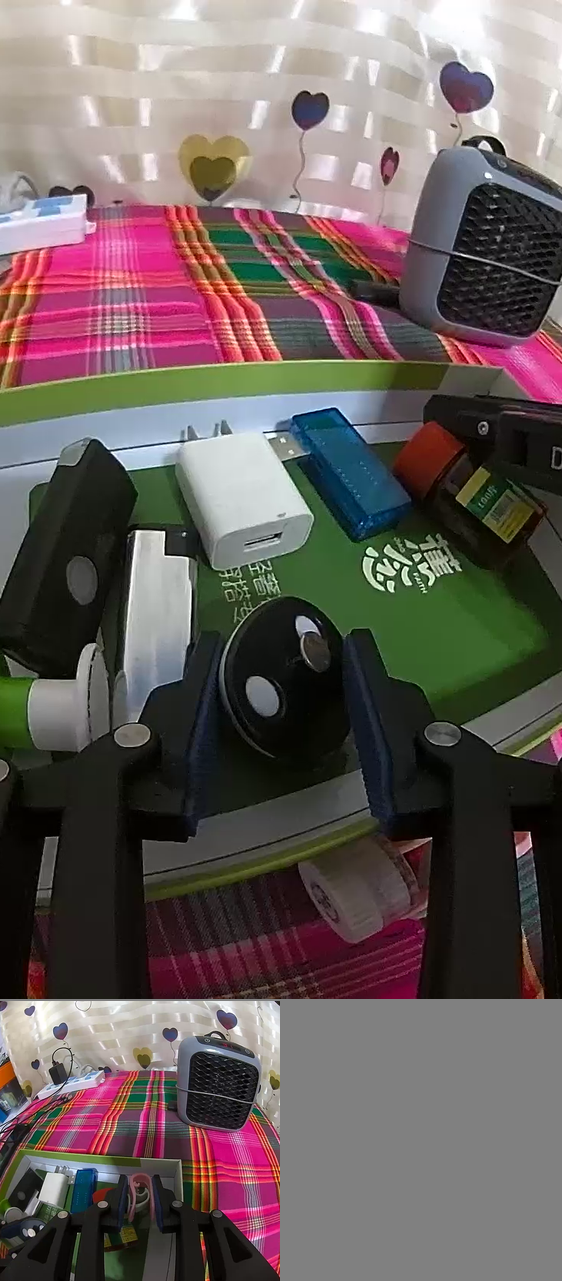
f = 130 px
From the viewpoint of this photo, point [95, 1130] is 21 centimetres away.
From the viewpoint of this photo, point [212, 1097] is 14 centimetres away.
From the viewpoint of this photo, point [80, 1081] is 32 centimetres away.
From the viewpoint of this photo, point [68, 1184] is 14 centimetres away.
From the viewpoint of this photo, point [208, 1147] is 16 centimetres away.
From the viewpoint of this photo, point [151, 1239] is 10 centimetres away.
